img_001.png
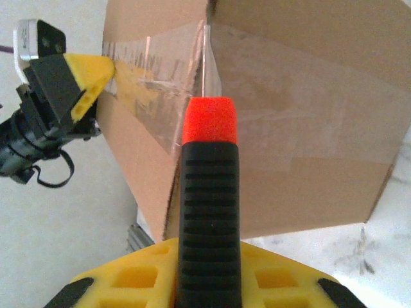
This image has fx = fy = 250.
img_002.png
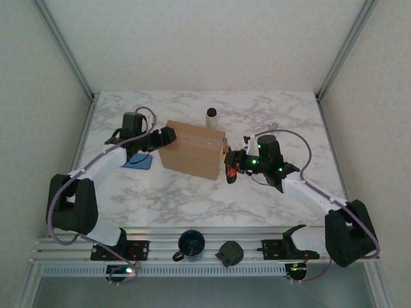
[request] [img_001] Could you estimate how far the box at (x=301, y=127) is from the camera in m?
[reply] 0.132 m.
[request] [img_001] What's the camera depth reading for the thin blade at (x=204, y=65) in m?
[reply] 0.098 m.
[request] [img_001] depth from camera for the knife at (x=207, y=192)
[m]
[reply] 0.063 m.
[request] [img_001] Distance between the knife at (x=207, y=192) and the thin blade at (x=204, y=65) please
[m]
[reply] 0.056 m.
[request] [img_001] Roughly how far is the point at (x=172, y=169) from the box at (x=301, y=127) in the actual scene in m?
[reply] 0.072 m.
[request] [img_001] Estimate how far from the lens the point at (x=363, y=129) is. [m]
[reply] 0.156 m.
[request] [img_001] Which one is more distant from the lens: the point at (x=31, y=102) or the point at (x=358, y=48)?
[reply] The point at (x=31, y=102).
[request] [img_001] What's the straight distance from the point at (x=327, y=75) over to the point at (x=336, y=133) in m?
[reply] 0.035 m.
